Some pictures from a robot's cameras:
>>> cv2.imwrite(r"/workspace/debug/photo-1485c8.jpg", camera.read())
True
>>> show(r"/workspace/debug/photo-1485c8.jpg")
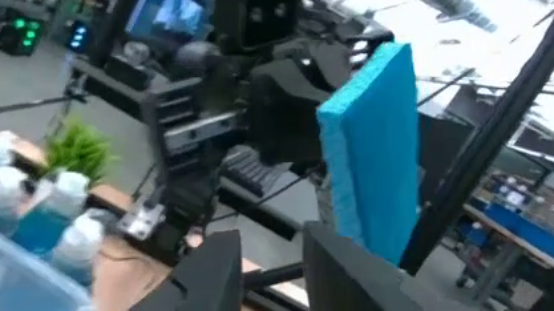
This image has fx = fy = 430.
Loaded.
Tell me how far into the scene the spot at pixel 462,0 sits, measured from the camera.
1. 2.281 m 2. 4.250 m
2.

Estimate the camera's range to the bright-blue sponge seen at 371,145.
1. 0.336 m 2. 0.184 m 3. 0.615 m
2.

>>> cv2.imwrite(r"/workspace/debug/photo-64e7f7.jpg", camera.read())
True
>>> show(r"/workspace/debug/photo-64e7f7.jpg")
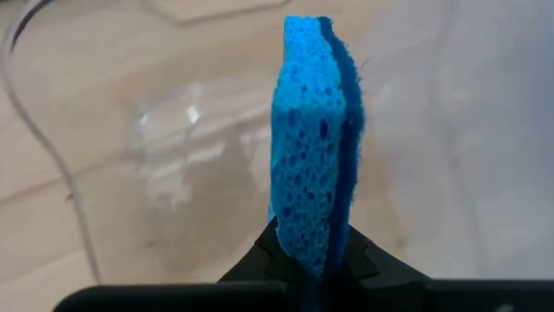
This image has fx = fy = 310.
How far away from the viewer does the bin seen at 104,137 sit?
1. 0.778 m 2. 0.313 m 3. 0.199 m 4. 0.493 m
3.

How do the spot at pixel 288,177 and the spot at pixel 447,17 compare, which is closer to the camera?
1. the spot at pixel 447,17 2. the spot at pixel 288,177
2.

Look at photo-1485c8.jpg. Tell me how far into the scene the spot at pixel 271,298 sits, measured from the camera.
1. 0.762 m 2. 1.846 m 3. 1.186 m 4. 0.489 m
1.

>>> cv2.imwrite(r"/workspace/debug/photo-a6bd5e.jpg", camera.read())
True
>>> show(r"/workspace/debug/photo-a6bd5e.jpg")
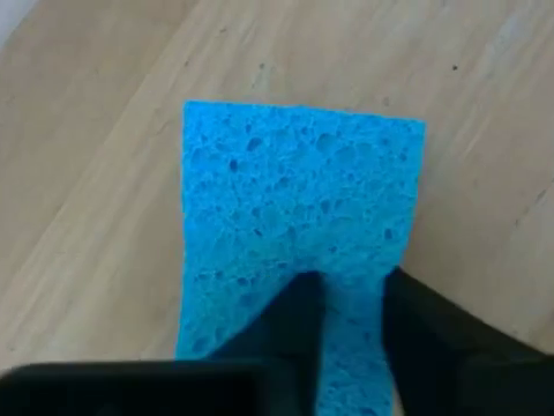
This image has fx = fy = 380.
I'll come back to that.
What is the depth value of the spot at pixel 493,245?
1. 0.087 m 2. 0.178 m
1.

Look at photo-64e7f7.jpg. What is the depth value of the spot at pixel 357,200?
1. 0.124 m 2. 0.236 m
2.

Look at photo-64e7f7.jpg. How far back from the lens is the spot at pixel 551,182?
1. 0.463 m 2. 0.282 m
2.

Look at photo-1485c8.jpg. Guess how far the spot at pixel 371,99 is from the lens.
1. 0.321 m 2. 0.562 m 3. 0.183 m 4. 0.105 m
3.

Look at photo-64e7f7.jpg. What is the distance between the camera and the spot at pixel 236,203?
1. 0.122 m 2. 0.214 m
2.

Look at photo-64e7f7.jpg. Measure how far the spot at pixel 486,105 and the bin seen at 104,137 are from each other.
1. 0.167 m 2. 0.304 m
2.

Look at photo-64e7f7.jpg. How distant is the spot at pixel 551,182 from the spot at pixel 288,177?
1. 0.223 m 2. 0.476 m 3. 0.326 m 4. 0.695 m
3.

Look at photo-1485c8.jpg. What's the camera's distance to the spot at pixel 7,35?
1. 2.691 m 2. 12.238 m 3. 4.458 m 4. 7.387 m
3.

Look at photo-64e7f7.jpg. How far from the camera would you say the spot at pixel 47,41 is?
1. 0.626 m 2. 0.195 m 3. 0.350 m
2.

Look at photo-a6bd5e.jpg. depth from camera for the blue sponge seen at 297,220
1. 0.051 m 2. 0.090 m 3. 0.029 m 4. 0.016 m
2.

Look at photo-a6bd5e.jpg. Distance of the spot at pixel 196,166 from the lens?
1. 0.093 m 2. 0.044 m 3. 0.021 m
1.

